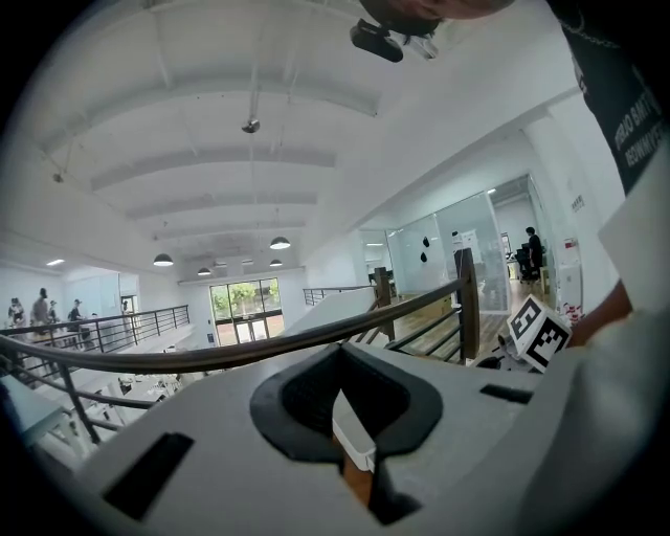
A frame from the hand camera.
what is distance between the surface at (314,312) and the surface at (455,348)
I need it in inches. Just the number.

66.5

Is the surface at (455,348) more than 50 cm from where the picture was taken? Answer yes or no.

Yes.

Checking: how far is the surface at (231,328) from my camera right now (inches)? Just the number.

241.7

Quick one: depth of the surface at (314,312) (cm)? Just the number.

210.8

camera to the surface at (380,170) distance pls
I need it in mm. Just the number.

2140

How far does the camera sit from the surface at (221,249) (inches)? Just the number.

225.8

